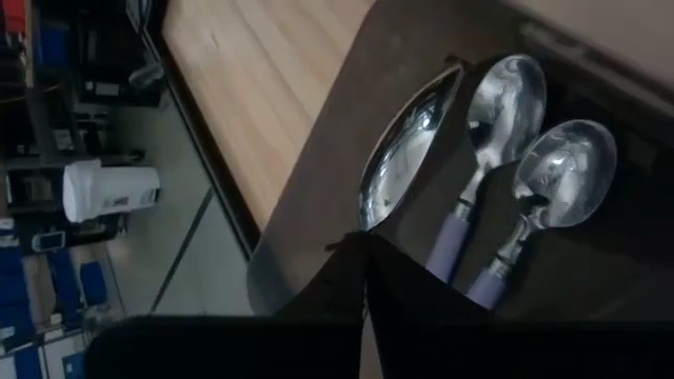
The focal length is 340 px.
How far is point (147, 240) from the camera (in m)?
3.107
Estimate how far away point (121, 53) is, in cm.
226.7
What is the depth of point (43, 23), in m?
2.104
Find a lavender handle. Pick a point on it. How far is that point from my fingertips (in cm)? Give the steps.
Where the fingertips would meet: pixel (371, 252), depth: about 11.0 cm
Lavender handle: pixel (488, 287), depth: about 17.6 cm
Ahead = object depth - fingertip depth = 17.6 - 11.0 = 6.6 cm
Right of the fingertips: about 6.7 cm
Down from the fingertips: about 3.0 cm
Straight-line distance = sqrt(ahead^2 + right^2 + down^2) = sqrt(6.6^2 + 6.7^2 + 3.0^2) = 9.9 cm
